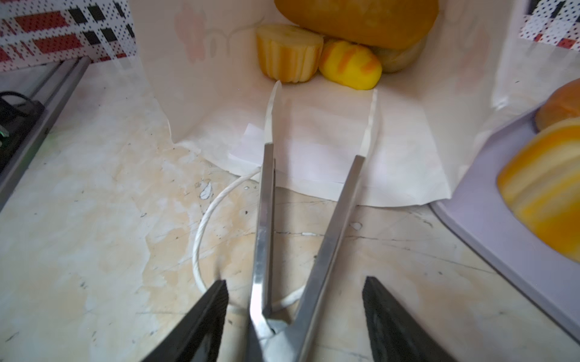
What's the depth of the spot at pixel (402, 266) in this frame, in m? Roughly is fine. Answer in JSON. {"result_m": 0.12}
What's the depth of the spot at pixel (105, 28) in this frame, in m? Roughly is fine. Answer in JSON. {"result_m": 0.41}
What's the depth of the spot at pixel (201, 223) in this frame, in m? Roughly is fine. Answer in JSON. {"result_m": 0.14}
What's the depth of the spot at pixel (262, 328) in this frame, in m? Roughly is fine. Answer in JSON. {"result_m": 0.09}
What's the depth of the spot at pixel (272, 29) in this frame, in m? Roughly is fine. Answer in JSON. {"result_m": 0.24}
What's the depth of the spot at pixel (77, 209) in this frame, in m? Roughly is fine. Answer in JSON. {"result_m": 0.16}
